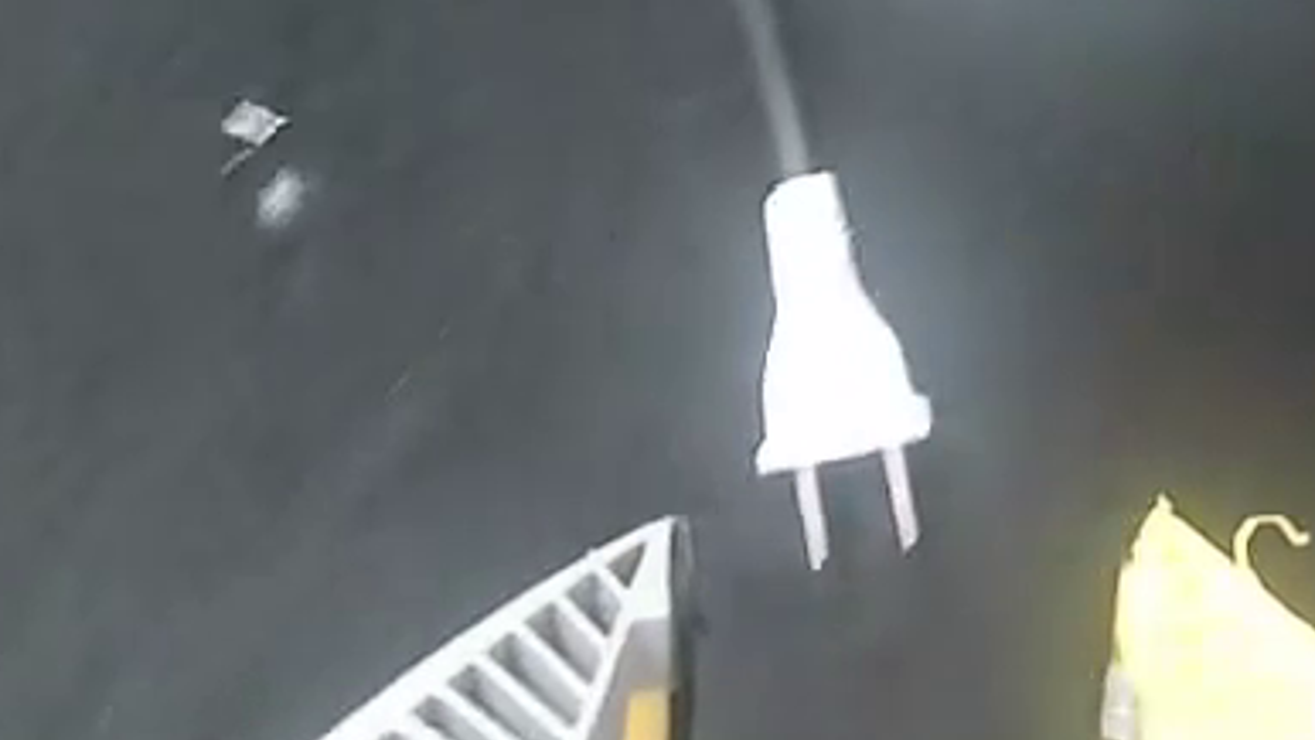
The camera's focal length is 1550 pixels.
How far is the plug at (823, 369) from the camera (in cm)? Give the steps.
Actual size ≈ 2.0 cm
Edge pixels: (763, 368), (906, 372)
Size in pixels = √((906 − 763)² + (372 − 368)²) = 143 px
Distance from the camera = focal length × actual size ÷ size in pixels = 1550 × 2.0 ÷ 143 = 21.7 cm
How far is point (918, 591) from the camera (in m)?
0.221
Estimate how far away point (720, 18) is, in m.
0.223
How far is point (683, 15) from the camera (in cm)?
22.3
